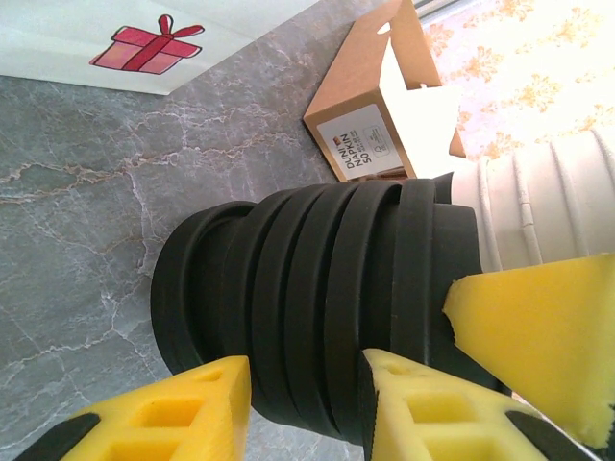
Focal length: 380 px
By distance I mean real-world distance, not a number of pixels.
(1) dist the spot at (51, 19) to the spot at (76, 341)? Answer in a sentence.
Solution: From the spot at (51, 19) to the spot at (76, 341) it is 0.094 metres.
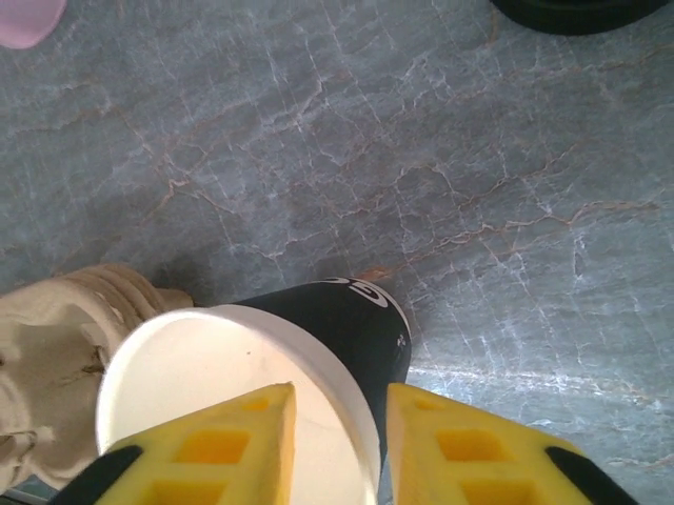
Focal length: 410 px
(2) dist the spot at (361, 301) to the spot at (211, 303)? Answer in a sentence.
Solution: From the spot at (361, 301) to the spot at (211, 303) it is 0.122 metres.
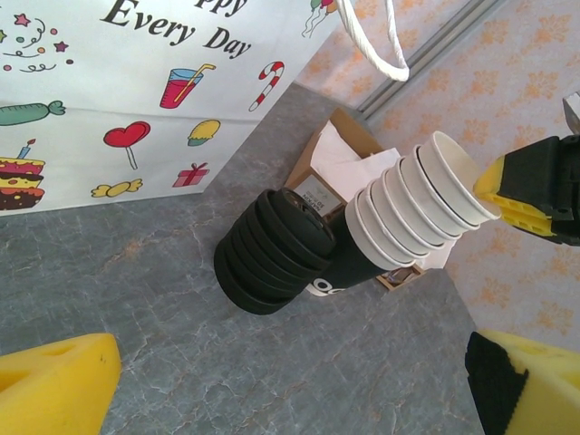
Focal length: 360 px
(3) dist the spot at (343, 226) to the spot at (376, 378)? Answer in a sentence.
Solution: From the spot at (343, 226) to the spot at (376, 378) it is 0.179 metres.
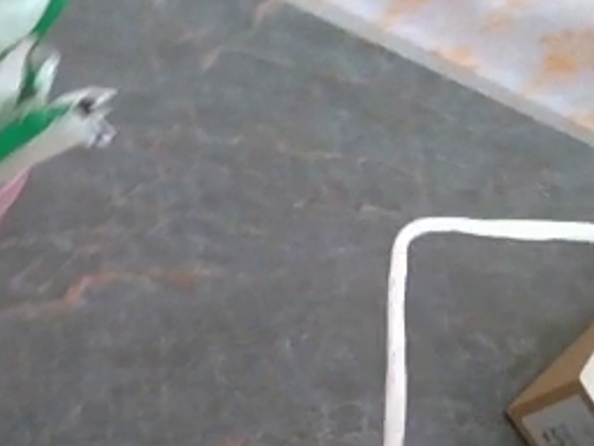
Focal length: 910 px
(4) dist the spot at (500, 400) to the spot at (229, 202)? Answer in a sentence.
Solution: From the spot at (500, 400) to the spot at (229, 202) it is 0.213 metres.
